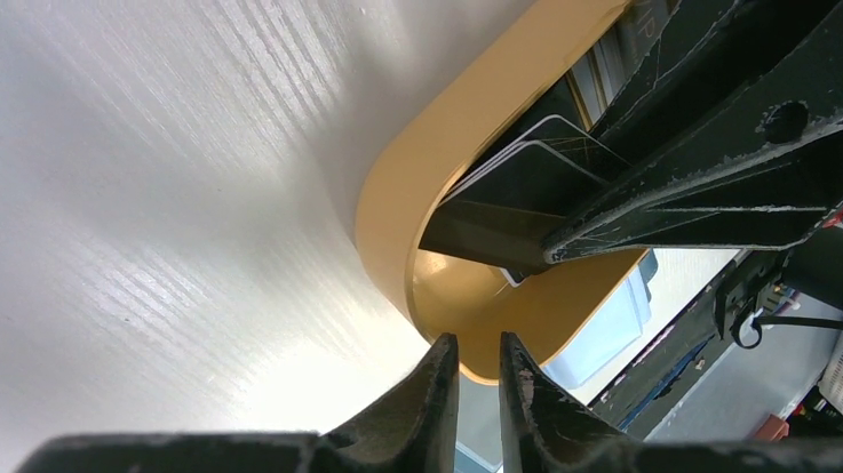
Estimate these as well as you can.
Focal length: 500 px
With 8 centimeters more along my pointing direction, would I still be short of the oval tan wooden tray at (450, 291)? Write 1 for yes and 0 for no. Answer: 0
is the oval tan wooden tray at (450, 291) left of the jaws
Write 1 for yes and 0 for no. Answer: 1
